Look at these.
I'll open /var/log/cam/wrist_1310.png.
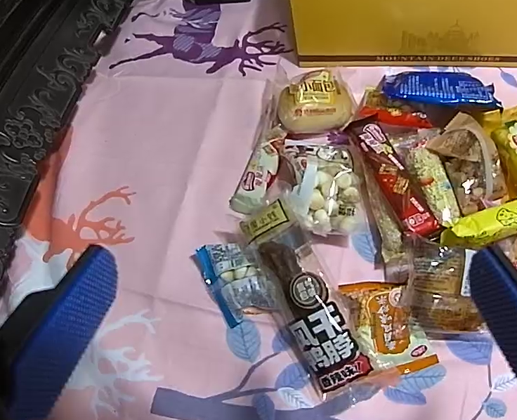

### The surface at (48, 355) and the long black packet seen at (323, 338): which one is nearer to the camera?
The surface at (48, 355).

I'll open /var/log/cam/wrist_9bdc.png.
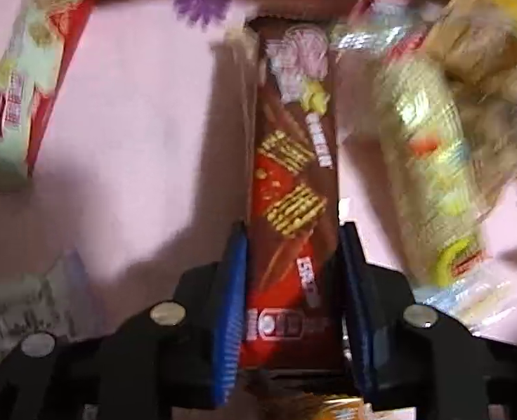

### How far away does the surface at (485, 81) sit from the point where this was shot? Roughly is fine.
14 cm.

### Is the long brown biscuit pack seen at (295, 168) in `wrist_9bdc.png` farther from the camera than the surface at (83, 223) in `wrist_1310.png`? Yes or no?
No.

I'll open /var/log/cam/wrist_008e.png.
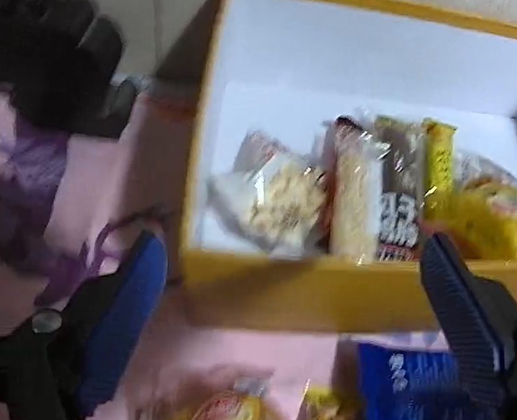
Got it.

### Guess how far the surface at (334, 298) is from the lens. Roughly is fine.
21 cm.

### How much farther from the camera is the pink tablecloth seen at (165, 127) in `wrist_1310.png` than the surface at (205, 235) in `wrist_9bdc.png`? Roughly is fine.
30 cm.

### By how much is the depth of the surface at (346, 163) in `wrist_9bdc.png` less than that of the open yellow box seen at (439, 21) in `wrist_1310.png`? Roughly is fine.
21 cm.

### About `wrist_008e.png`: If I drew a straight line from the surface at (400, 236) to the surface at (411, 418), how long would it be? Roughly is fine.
13 cm.

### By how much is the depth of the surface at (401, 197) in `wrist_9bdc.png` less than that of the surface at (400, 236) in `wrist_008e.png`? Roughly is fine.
15 cm.

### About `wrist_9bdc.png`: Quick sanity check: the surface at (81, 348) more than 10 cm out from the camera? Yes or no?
No.

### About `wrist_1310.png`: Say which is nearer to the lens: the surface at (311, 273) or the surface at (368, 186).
The surface at (311, 273).

